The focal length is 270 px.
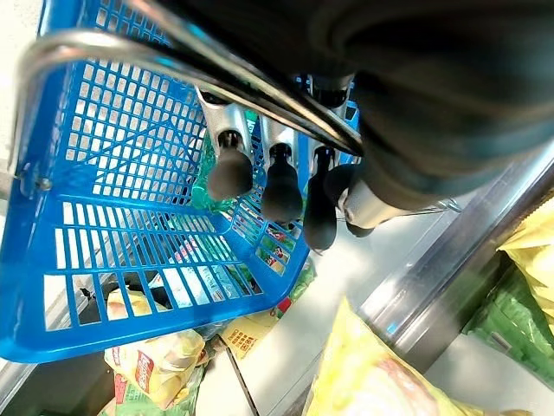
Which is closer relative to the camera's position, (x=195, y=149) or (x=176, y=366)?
(x=195, y=149)

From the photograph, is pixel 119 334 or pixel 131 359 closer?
pixel 119 334

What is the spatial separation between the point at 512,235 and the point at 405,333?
166 millimetres

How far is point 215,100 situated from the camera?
0.378 ft

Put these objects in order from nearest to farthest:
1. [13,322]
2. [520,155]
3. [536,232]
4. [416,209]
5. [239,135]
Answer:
1. [520,155]
2. [416,209]
3. [239,135]
4. [13,322]
5. [536,232]

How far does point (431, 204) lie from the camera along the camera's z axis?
83 millimetres

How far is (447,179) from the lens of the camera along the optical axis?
69 millimetres

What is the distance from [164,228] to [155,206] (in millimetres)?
39

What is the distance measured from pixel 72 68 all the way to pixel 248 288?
0.291 m

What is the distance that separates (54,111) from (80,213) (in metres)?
0.147

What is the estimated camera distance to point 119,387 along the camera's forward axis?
809 mm

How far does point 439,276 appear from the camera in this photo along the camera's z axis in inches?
13.62

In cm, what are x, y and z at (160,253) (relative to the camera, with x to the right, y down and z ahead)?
(-15.8, 3.9, 35.2)

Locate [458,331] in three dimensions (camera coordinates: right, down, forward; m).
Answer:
(0.271, 0.167, 0.422)

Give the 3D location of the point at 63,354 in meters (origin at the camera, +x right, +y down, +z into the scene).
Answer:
(-0.166, 0.100, 0.206)

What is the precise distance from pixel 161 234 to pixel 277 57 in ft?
1.167

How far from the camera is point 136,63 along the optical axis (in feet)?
0.223

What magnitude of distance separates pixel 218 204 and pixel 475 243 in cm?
36.2

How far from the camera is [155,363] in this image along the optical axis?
69.3 cm

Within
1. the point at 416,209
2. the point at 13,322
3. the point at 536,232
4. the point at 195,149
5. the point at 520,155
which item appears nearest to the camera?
the point at 520,155

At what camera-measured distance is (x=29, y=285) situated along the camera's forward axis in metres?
0.224

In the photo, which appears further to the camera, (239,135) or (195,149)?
(195,149)

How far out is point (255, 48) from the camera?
0.065 m
